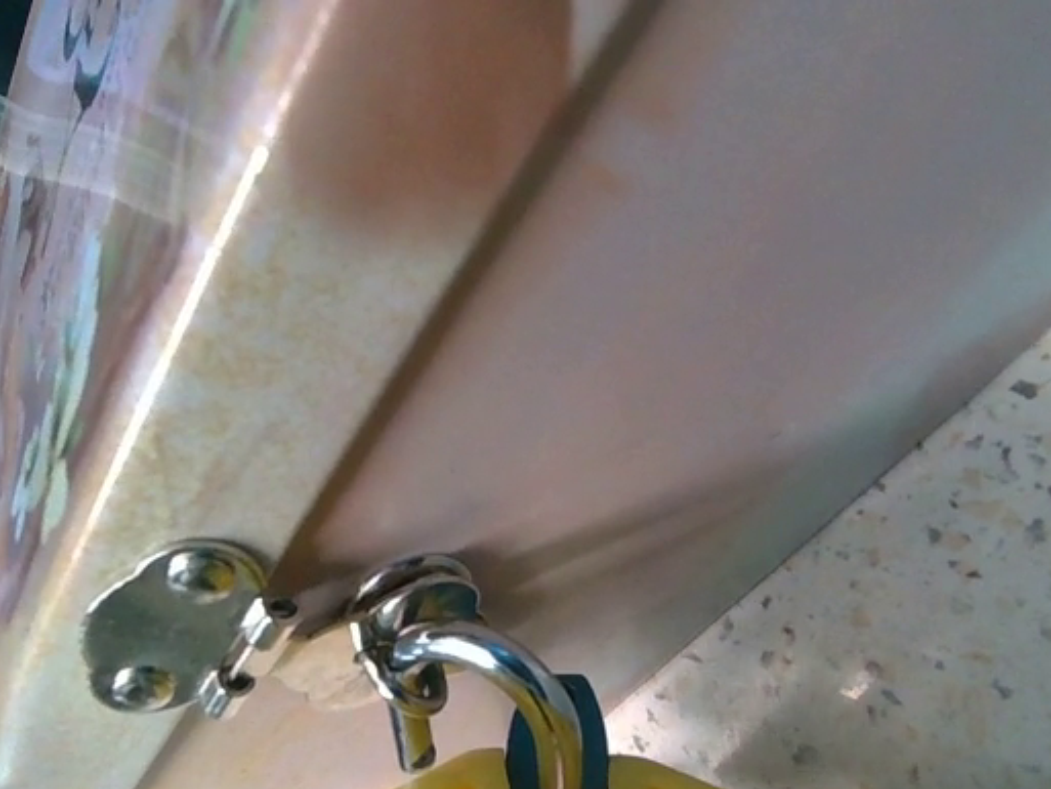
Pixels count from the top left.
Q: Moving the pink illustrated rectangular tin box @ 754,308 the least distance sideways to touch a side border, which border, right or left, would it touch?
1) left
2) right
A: 2
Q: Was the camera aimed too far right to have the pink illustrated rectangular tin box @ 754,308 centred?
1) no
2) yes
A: 1
